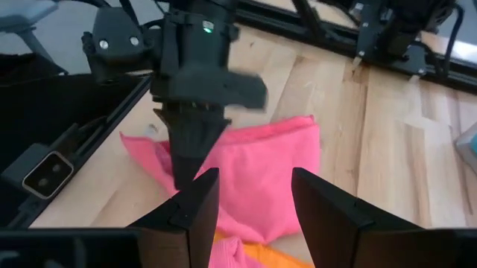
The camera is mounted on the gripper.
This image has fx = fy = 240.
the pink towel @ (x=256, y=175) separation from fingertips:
202 mm
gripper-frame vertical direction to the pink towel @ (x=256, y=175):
down
